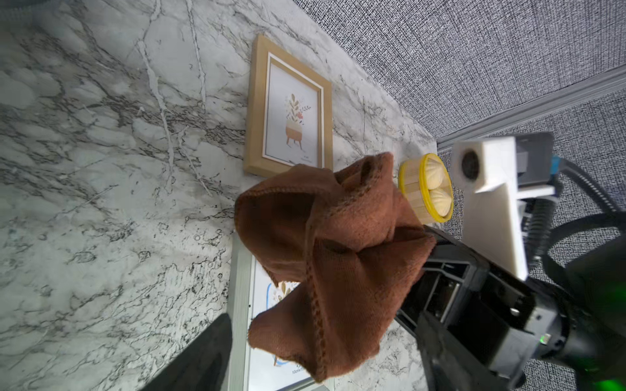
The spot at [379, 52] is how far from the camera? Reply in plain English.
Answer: 0.483 metres from the camera.
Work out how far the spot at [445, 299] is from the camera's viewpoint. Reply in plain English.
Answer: The spot at [445, 299] sits about 0.138 metres away.
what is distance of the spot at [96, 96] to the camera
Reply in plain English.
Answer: 0.201 metres from the camera.
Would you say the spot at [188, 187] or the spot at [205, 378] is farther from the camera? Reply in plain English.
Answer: The spot at [188, 187], by depth.
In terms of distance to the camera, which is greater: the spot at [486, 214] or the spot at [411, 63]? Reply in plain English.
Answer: It would be the spot at [411, 63].
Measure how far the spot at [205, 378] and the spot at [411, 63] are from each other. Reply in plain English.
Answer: Roughly 0.608 metres in a straight line.
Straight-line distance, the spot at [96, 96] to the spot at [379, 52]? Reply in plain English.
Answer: Estimated: 0.490 metres.
